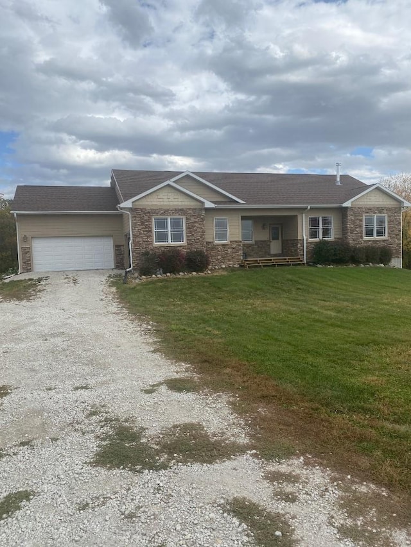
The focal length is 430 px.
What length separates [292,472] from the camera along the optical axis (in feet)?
12.7

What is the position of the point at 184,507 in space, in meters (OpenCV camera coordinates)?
(-0.17, 1.87, 3.40)

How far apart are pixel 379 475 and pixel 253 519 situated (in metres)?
1.29

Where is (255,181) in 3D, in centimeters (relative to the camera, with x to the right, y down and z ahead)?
(320, -588, 2708)

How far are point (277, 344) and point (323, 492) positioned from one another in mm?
4808

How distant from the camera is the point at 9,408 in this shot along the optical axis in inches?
218

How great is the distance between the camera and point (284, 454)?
4.21 meters

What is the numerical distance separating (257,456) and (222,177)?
24.5 metres

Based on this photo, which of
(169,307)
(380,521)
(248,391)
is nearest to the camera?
(380,521)

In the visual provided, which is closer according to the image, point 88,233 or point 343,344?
point 343,344

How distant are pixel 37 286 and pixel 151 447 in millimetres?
15244

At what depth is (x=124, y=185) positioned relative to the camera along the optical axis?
23.0 m

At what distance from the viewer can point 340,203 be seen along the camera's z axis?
24375 millimetres

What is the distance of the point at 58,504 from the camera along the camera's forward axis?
344 centimetres

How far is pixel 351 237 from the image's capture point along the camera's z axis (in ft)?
80.2

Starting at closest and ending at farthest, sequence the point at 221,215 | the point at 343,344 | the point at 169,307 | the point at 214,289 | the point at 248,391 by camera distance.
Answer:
the point at 248,391
the point at 343,344
the point at 169,307
the point at 214,289
the point at 221,215

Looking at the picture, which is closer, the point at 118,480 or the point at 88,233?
the point at 118,480

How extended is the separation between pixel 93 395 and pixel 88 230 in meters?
18.2

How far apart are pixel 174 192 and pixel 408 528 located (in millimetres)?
18807

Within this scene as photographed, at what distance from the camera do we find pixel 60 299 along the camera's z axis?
15.5 m

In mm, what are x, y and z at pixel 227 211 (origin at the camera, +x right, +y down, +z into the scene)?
(1147, -3322, 22719)

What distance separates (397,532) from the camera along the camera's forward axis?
3.11 metres

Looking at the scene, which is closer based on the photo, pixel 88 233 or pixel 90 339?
pixel 90 339
